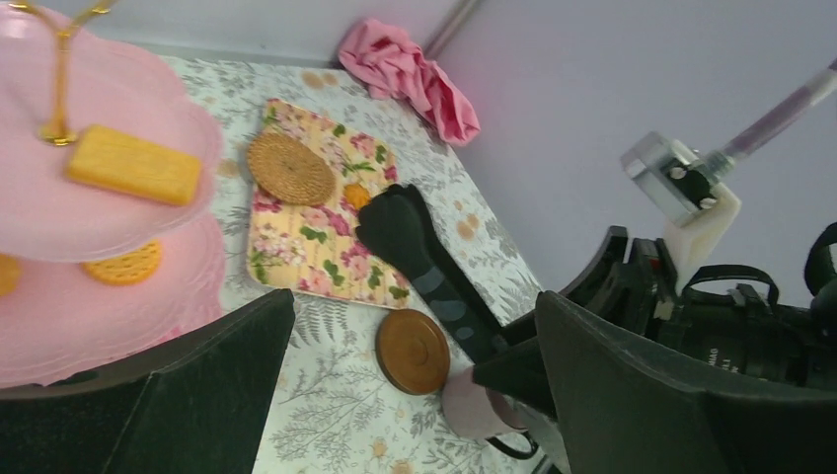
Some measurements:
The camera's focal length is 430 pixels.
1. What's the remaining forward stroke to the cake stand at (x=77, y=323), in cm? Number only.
4.9
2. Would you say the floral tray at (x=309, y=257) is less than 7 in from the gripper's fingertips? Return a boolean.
false
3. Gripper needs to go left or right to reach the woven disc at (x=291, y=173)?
left
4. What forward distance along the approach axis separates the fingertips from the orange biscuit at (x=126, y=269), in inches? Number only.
3.5
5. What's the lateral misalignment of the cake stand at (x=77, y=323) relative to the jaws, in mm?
215 left
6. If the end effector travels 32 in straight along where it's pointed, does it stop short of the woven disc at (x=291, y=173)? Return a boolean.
false
